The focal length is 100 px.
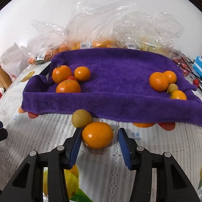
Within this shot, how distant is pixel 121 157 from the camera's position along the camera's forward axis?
0.100m

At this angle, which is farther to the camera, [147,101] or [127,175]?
[147,101]

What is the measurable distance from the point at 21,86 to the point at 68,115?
23.2 cm

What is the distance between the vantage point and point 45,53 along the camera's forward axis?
291mm

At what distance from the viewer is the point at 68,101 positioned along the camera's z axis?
0.129 metres

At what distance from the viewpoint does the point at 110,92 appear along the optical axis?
0.169 m

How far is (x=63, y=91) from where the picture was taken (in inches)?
5.53

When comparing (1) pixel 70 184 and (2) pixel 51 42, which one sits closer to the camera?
(1) pixel 70 184

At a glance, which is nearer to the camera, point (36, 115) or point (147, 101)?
point (147, 101)

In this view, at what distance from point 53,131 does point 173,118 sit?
0.617 feet

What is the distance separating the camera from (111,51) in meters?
0.254

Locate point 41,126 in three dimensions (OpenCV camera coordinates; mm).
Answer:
(-101, 42, 135)

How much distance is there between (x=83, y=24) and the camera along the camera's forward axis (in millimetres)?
219

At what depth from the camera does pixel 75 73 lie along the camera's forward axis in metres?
0.183

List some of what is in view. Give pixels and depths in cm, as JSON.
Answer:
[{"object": "yellow-green round fruit", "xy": [81, 118], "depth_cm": 11.7}, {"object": "small orange kumquat", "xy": [97, 135], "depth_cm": 9.7}, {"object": "purple towel", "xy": [113, 67], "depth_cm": 23.3}]

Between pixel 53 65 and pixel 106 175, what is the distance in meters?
0.267

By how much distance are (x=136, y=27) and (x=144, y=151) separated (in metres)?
0.301

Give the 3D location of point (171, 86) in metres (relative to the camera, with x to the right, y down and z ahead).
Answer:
(0.135, -0.030, 0.146)
